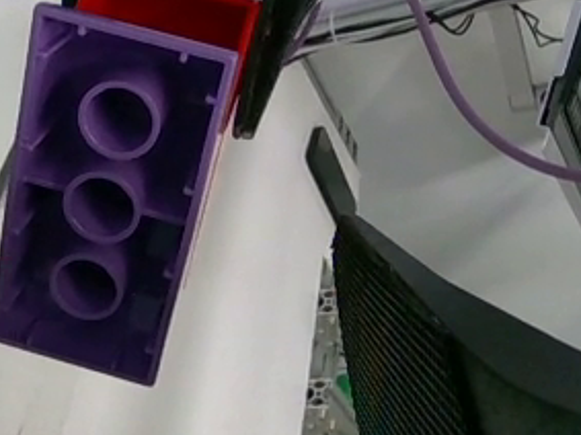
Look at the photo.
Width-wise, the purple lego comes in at 3.1 cm.
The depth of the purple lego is 13.1 cm.
